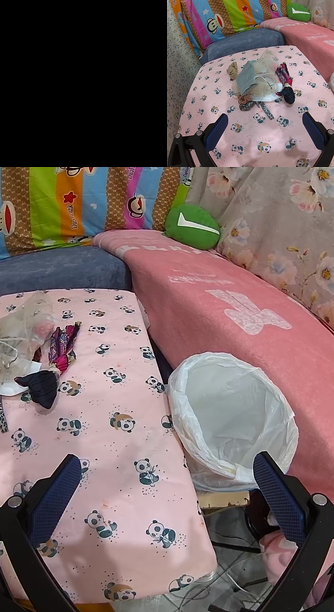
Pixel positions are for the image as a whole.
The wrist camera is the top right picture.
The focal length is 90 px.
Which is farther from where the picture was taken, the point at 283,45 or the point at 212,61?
the point at 283,45

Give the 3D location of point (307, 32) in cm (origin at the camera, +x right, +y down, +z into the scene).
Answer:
(45.3, -43.9, 56.2)

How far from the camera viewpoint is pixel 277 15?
0.952m

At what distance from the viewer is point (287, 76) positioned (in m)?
0.319

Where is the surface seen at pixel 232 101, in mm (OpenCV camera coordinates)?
(-68, 65, 326)

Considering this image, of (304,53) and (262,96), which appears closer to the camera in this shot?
(262,96)

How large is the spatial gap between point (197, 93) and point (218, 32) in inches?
29.45

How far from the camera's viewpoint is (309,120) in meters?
0.082

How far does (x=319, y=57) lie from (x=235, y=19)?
0.898 metres

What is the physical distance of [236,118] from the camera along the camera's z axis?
0.912 feet

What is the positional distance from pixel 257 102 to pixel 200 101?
264 mm

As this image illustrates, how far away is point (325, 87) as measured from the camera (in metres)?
0.262

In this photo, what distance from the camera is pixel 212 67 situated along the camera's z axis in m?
0.530

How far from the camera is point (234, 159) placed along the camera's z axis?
187 mm

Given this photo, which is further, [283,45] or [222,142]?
[283,45]

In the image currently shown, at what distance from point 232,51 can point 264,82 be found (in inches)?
20.95

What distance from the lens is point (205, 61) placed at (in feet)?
3.001
